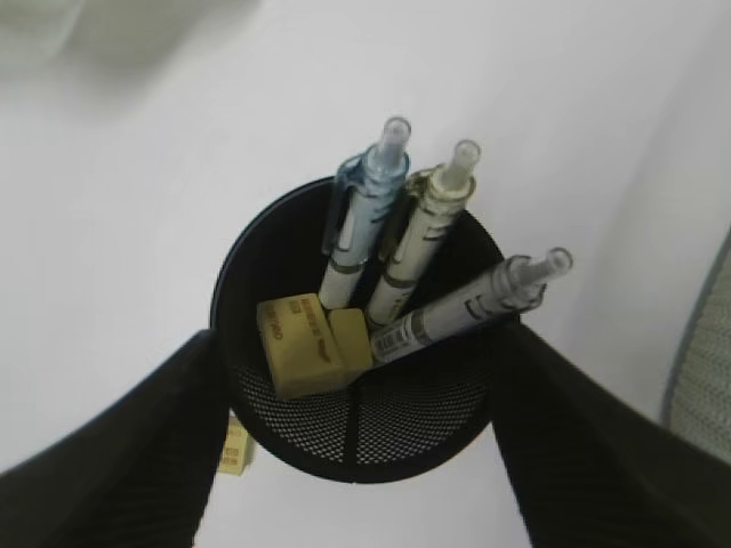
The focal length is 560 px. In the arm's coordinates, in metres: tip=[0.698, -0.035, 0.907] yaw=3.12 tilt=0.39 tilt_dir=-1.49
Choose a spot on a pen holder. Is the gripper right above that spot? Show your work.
Pen holder: pixel (409, 413)
Going straight down, the gripper lands at: (366, 318)
Error right in the picture ≈ 0.014 m
Error up in the picture ≈ -0.028 m
Picture right, in the arm's axes = (cos(yaw), sin(yaw)) = (cos(3.12), sin(3.12)) = (-1.000, 0.022)
Picture up, in the arm's axes = (-sin(yaw), cos(yaw)) = (-0.022, -1.000)
Move = error right · picture right + error up · picture up = 0.014 · (-1.000, 0.022) + (-0.028) · (-0.022, -1.000) = (-0.013, 0.028) m
New position = tip + move = (0.698, -0.035) + (-0.013, 0.028) = (0.685, -0.007) m
Distance to move = √((-0.013)² + 0.028²) = 0.031 m
Lined up (within 0.02 m)? 0.031 ≥ 0.02, so no
